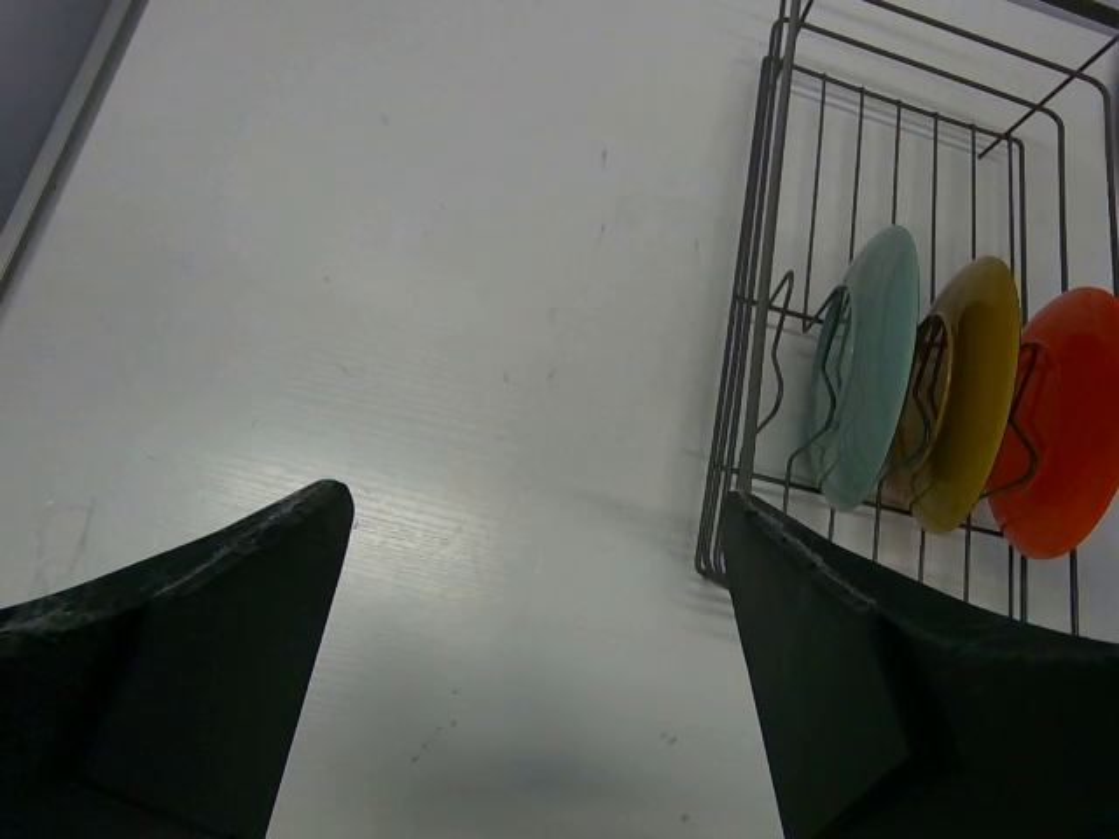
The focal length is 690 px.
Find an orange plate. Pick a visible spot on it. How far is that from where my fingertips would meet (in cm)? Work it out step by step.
Where the fingertips would meet: at (531, 503), depth ≈ 14.9 cm
Orange plate: at (1067, 415), depth ≈ 34.2 cm
Forward = object depth - fingertip depth = 34.2 - 14.9 = 19.3 cm
Right of the fingertips ≈ 26.2 cm
Down from the fingertips ≈ -2.2 cm
Total distance = √(forward² + right² + down²) = √(19.3² + 26.2² + (-2.2)²) = 32.6 cm
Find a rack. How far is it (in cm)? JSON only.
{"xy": [763, 305], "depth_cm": 44.1}
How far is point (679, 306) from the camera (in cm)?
43.2
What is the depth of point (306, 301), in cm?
38.9
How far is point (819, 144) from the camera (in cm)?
48.1
